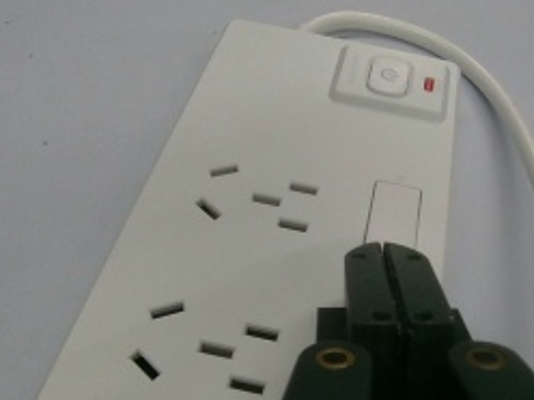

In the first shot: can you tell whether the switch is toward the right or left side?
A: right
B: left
A: right

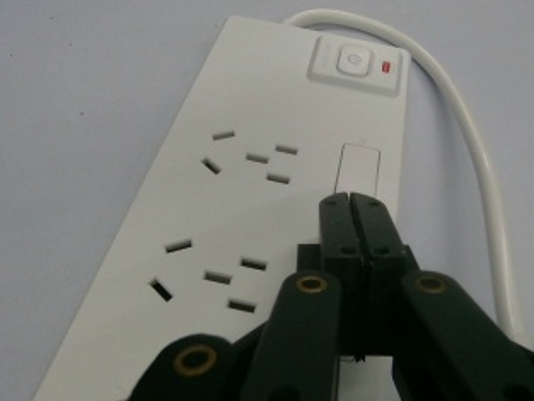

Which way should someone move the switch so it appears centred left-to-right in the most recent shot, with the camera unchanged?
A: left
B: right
A: left

